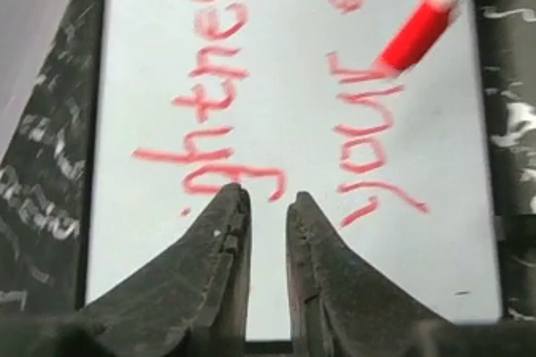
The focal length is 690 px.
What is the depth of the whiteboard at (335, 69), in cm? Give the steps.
True span ≈ 20.1 cm
Edge pixels: (102, 52), (480, 80)
Span in pixels = √((480 - 102)² + (80 - 52)²) = 379 px
Distance from the camera = focal length · true span / span in pixels = 690 · 20.1 / 379 = 36.6 cm
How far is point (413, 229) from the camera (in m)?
0.337
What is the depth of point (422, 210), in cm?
34.2
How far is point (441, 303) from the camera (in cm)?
33.0
